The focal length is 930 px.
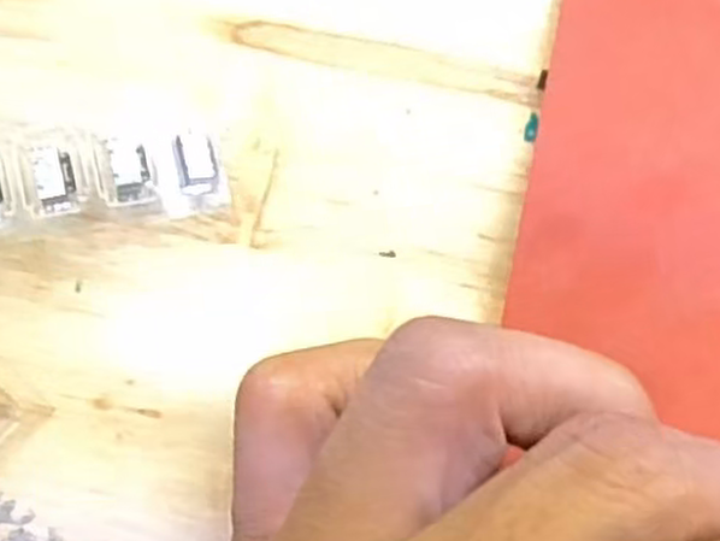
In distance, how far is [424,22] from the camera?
0.170 metres

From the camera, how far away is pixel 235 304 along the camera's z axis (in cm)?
16.2

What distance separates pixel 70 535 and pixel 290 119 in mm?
82

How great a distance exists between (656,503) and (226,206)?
3.55 inches

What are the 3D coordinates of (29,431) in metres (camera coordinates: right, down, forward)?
(-0.057, 0.028, 0.157)

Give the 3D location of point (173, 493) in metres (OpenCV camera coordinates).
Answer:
(-0.032, 0.038, 0.156)

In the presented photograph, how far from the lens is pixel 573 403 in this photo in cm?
12.1

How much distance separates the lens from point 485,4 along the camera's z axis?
0.561ft

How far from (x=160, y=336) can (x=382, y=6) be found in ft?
0.232

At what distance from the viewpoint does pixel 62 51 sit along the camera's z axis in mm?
168

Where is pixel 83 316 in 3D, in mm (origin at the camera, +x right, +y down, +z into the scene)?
(-48, 8, 161)

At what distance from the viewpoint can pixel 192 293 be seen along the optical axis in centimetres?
16.2

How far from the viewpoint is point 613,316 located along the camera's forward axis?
0.514ft

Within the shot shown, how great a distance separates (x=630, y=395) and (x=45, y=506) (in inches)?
3.88

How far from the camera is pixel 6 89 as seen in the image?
166 mm

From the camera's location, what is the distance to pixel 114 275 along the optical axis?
0.531 ft

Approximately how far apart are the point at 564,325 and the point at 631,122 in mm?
36
